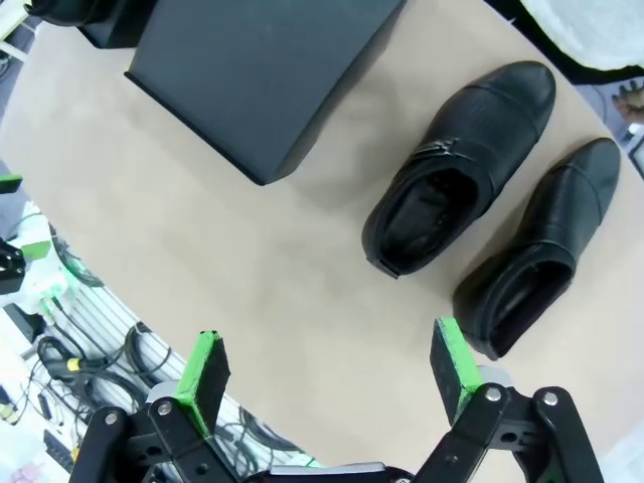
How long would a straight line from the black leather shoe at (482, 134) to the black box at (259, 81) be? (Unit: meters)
0.202 m.
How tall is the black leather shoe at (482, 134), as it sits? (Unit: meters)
0.096 m.
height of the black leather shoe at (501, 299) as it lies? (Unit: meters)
0.097 m.
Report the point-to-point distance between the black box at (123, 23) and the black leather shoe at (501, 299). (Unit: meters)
0.508 m.
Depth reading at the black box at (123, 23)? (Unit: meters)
0.317 m.
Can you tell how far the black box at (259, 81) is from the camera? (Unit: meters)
0.295 m.
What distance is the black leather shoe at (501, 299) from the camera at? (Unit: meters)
0.321 m.
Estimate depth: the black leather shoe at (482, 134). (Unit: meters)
0.289 m.
